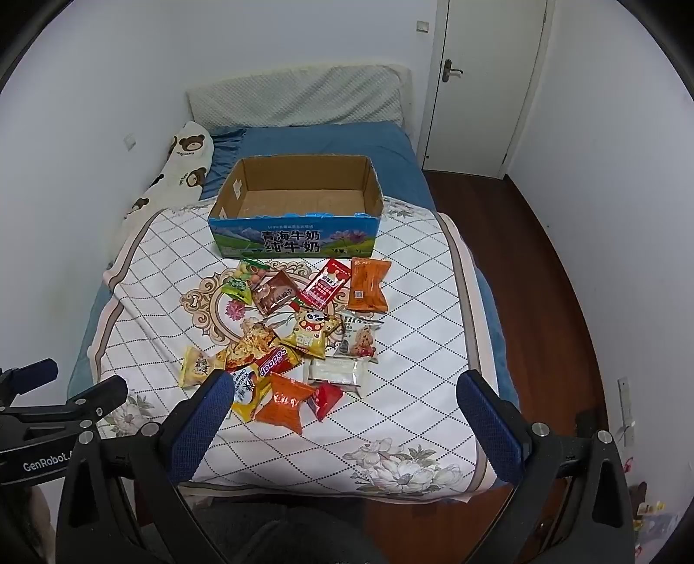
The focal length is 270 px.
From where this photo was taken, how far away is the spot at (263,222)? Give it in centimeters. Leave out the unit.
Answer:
46
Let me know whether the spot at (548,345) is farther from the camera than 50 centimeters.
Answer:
yes
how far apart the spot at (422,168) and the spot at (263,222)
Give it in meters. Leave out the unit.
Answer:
1.95
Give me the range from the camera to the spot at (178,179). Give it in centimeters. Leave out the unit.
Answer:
116
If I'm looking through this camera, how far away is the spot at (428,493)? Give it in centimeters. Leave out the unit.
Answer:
32
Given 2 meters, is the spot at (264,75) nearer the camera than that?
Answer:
yes
